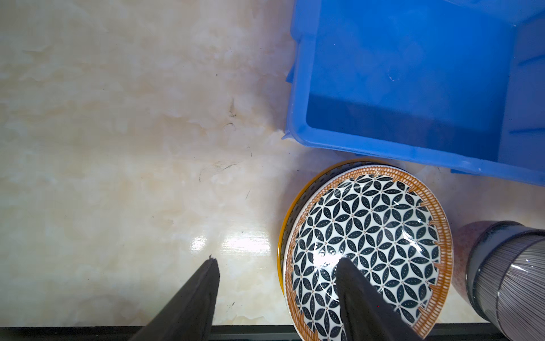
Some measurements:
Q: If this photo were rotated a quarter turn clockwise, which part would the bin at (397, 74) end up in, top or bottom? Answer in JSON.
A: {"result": "bottom"}
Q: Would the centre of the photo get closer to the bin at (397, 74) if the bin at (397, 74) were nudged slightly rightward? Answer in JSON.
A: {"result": "no"}
